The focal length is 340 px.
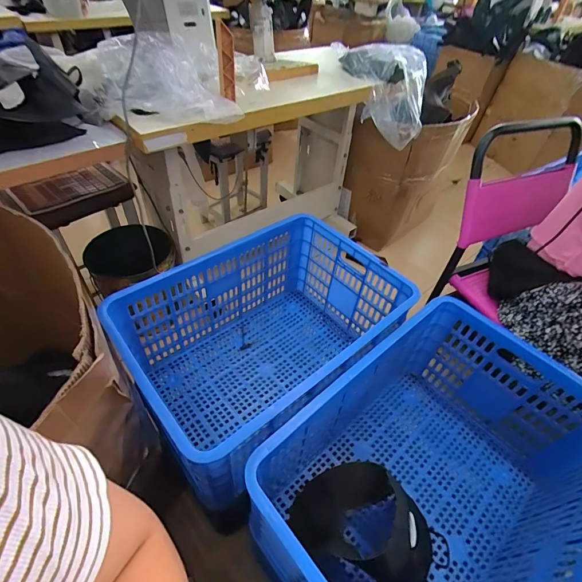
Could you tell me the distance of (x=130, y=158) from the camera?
1090 mm

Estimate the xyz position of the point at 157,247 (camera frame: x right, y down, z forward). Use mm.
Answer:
(-517, -167, 1316)

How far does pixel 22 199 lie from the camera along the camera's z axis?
3.571 feet

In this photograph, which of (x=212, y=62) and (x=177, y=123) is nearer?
(x=177, y=123)

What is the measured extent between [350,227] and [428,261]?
598 mm

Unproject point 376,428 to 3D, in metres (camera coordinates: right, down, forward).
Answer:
(0.212, 0.340, 0.843)

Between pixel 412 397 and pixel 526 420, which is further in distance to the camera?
pixel 412 397

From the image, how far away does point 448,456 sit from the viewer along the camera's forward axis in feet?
2.65

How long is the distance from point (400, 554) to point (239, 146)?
4.560ft

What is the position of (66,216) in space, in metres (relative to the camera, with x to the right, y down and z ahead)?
(-0.753, -0.251, 1.142)

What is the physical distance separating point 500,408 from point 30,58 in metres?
1.34

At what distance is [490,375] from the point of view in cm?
78.0

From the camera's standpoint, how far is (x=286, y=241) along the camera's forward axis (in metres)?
0.96

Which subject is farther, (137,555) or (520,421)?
(520,421)

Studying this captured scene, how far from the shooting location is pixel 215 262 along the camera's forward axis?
0.82 metres

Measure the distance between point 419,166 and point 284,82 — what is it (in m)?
0.73

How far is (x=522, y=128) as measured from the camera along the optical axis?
84.9 cm

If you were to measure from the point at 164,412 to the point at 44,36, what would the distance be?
1.82 metres

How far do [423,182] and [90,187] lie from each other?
142.8 cm

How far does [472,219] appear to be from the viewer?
2.929 ft

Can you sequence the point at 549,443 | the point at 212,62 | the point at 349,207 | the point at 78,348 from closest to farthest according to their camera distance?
the point at 78,348
the point at 549,443
the point at 212,62
the point at 349,207

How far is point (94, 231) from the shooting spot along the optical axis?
1.23m

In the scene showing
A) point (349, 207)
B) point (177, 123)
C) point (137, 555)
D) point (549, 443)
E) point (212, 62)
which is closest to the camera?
point (137, 555)
